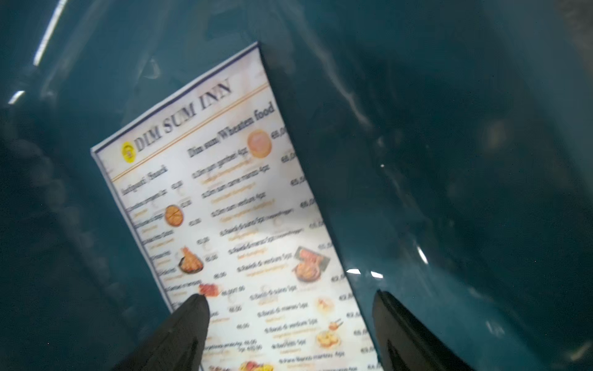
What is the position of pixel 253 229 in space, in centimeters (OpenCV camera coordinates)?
(-2.3, 2.5, 12.6)

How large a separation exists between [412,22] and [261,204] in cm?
10.6

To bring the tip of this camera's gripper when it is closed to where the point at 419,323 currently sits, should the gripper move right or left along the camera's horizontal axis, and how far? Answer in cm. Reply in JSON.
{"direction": "right", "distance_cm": 4.4}

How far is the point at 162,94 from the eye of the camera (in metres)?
0.119

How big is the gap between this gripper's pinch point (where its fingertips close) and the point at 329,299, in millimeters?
39

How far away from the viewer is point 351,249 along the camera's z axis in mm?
114

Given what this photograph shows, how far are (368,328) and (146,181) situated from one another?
0.532 feet

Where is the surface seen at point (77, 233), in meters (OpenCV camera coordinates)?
(-0.164, 0.035, 0.159)

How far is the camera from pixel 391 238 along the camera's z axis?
0.107 m

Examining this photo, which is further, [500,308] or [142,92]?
[142,92]

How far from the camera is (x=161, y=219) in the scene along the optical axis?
0.460ft

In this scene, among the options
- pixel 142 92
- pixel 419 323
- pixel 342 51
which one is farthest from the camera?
pixel 142 92

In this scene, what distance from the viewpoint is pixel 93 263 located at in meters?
0.162

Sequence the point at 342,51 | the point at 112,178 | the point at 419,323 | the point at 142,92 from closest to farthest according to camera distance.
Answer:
the point at 419,323, the point at 342,51, the point at 142,92, the point at 112,178

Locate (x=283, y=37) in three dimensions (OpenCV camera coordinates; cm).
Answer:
(-0.3, -6.5, 9.8)

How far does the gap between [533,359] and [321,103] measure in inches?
6.11

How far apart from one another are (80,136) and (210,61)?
10.9 cm

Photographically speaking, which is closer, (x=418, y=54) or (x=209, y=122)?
(x=418, y=54)

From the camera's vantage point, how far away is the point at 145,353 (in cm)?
6.2

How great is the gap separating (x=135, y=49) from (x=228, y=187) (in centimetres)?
8.8

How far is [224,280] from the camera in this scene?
0.456ft

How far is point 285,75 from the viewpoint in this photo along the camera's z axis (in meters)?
0.103

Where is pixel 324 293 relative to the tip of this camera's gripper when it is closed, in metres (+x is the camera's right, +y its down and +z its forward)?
(0.019, 0.010, 0.029)

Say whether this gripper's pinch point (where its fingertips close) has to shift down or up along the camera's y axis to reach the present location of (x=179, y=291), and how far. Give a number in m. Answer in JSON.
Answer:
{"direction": "down", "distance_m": 0.021}

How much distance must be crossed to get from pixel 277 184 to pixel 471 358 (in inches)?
5.23

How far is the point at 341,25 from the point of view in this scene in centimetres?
9.3
